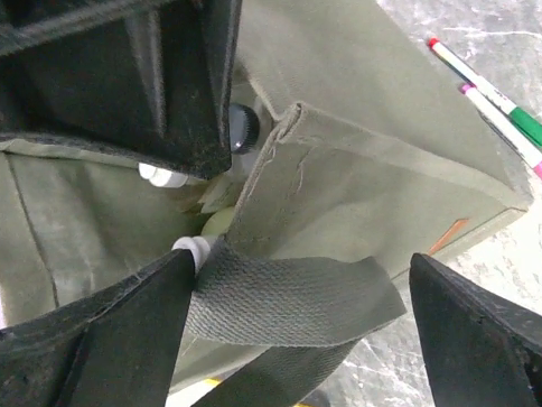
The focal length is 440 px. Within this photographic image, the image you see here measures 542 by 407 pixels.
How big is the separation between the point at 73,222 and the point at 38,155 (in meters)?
0.055

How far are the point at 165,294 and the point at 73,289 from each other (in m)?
0.189

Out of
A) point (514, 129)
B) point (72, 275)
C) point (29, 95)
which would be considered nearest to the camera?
point (29, 95)

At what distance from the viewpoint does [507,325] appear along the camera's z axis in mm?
82

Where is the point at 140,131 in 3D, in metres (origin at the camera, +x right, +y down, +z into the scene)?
(-0.038, -0.021, 0.131)

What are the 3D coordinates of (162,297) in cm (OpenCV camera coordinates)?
(-2.9, 2.5, 12.0)

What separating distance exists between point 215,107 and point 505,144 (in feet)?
1.022

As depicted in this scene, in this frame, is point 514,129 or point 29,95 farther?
point 514,129

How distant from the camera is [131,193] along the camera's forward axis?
38.4 centimetres

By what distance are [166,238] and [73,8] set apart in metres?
0.314

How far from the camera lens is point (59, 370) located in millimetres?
71

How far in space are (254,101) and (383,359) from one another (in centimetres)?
28.5

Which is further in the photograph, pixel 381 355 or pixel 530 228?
pixel 381 355

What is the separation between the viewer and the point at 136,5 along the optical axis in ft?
0.310

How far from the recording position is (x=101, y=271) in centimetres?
30.8

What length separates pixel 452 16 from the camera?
39.0cm

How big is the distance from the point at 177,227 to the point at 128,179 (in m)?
0.060

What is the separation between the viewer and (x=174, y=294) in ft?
0.427

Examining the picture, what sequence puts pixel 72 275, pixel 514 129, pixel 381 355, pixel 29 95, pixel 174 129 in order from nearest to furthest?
pixel 29 95 → pixel 174 129 → pixel 72 275 → pixel 514 129 → pixel 381 355

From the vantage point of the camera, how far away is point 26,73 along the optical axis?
0.104m

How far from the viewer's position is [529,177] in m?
0.354

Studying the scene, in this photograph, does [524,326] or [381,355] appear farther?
[381,355]

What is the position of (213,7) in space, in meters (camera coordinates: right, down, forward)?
(-0.015, -0.051, 0.115)
